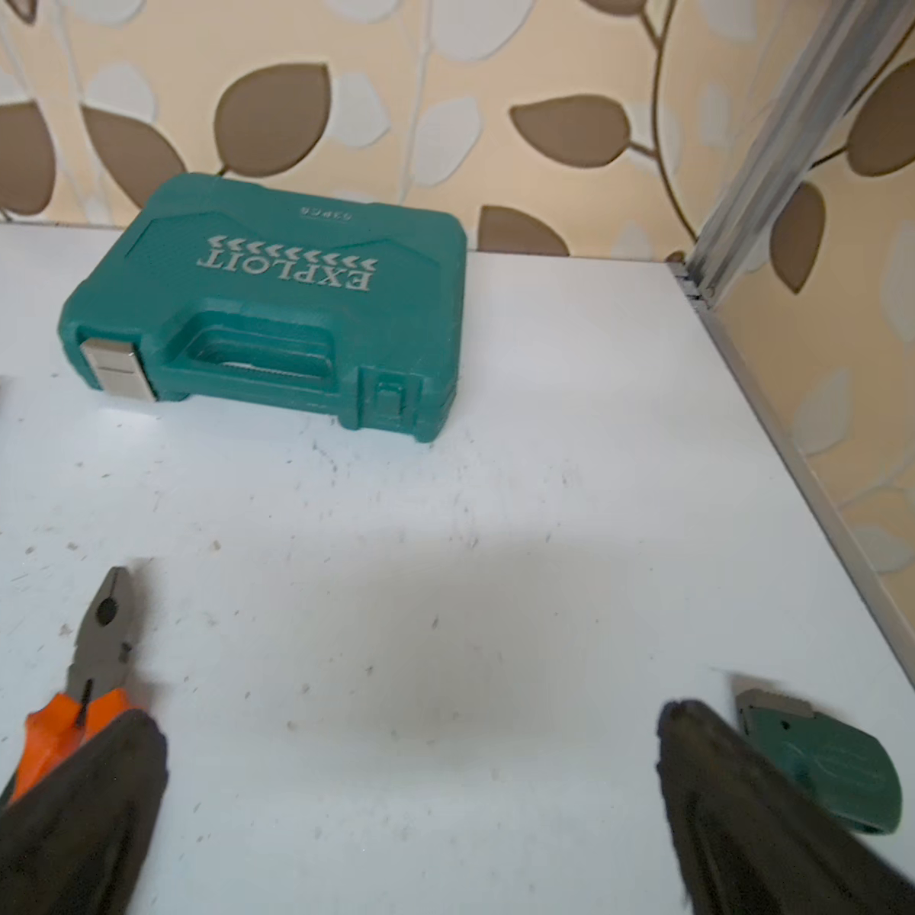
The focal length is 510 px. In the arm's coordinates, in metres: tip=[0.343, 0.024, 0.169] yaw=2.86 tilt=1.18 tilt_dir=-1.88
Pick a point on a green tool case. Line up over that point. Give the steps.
Green tool case: at (270, 309)
Spot straight below the gripper: (382, 848)
Error right in the image ≈ -0.086 m
Error up in the image ≈ 0.257 m
Image right, in the arm's axes = (cos(yaw), sin(yaw)) = (cos(2.86), sin(2.86)) = (-0.961, 0.278)
Image up, in the arm's axes = (-sin(yaw), cos(yaw)) = (-0.278, -0.961)
Move = error right × image right + error up × image up = -0.086 × (-0.961, 0.278) + 0.257 × (-0.278, -0.961) = (0.011, -0.271) m
New position = tip + move = (0.343, 0.024) + (0.011, -0.271) = (0.354, -0.247) m
Distance to move = √(0.011² + (-0.271)²) = 0.271 m
Lined up before the move (within 0.02 m)? 0.271 ≥ 0.02, so no
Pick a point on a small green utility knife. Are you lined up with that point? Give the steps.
Small green utility knife: at (823, 768)
Spot straight below the gripper: (382, 848)
Error right in the image ≈ 0.198 m
Error up in the image ≈ 0.030 m
Image right, in the arm's axes = (cos(yaw), sin(yaw)) = (cos(2.86), sin(2.86)) = (-0.961, 0.278)
Image up, in the arm's axes = (-sin(yaw), cos(yaw)) = (-0.278, -0.961)
Move = error right × image right + error up × image up = 0.198 × (-0.961, 0.278) + 0.030 × (-0.278, -0.961) = (-0.199, 0.026) m
New position = tip + move = (0.343, 0.024) + (-0.199, 0.026) = (0.144, 0.050) m
Distance to move = √((-0.199)² + 0.026²) = 0.201 m
Lined up (within 0.02 m)? 0.201 ≥ 0.02, so no
